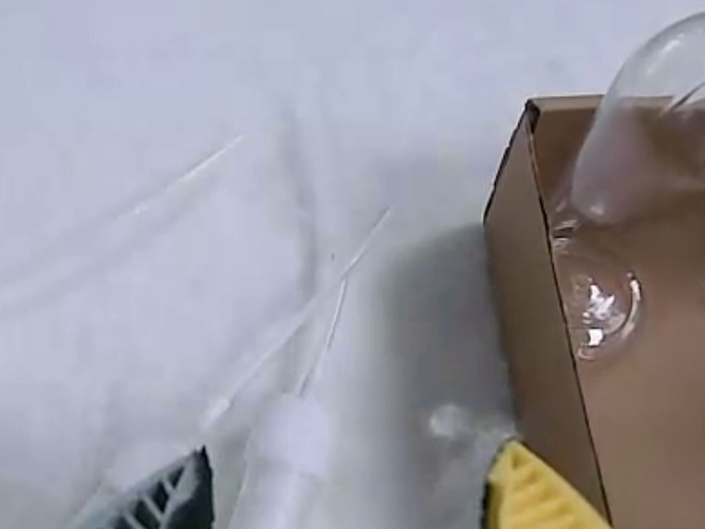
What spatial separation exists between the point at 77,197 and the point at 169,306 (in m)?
0.05

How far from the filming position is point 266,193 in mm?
246

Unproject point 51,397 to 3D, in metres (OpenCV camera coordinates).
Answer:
(-0.079, 0.035, 0.207)

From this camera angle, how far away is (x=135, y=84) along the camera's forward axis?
26.3 centimetres

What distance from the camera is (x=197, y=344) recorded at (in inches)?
8.61

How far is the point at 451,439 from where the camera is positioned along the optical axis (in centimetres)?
21.2

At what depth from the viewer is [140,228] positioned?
0.24 metres

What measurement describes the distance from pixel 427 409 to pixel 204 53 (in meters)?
0.14

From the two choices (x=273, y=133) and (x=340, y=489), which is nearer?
(x=340, y=489)

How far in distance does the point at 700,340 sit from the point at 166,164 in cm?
15.9

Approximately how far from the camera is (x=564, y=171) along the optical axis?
0.22 meters

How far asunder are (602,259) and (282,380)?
0.10 m

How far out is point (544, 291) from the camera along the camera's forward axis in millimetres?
197

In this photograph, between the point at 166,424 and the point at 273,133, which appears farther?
the point at 273,133

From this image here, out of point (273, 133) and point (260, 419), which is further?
point (273, 133)

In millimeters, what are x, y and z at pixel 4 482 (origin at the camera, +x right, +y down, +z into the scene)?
(-87, 54, 194)

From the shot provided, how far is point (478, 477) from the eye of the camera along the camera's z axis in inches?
8.15

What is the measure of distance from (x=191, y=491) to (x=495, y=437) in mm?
118

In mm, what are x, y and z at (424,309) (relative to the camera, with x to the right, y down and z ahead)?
(20, 13, 231)

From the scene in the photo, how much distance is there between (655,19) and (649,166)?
0.448ft

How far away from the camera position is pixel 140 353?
0.22 meters
